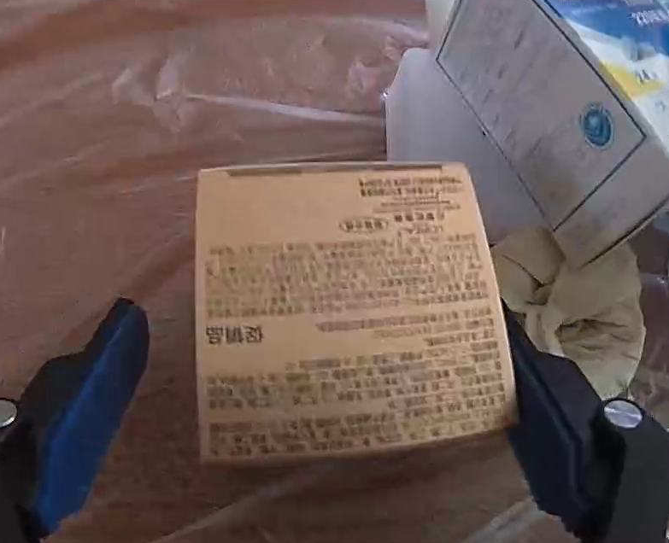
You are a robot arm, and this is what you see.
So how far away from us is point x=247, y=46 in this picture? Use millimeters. 164 mm
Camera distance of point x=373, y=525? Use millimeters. 121 mm
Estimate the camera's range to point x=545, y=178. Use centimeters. 11.8 cm
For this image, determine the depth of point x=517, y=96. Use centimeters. 11.4 cm
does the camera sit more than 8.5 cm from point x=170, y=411 yes
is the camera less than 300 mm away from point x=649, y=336 yes
